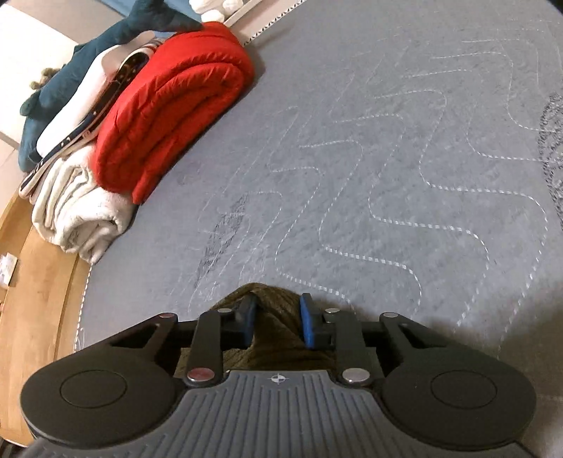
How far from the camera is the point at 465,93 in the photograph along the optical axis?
21.5 cm

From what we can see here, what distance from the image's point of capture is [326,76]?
409mm

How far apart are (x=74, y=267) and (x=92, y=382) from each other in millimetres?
1380

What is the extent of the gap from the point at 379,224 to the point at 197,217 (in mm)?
361

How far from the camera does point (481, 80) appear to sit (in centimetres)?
20.3

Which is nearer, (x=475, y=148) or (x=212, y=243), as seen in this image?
(x=475, y=148)

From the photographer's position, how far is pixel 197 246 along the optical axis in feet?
1.467

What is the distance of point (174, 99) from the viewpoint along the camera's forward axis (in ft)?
1.833

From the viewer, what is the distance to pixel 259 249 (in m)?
0.339

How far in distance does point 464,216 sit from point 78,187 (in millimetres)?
1098

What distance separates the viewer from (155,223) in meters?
0.661

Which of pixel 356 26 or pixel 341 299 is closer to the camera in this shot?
pixel 341 299

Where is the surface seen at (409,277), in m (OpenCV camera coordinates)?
(0.109, 0.034, 0.202)

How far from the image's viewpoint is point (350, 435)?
0.038 m

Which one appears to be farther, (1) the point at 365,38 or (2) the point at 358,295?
(1) the point at 365,38

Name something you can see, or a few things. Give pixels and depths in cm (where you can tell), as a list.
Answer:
- rolled cream blanket [77,211]: 77.6 cm
- pants [274,331]
- folded red blanket [172,106]: 57.7 cm

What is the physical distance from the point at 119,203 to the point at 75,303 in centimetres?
62.8

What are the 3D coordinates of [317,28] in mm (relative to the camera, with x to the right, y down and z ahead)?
(100, -560, 540)
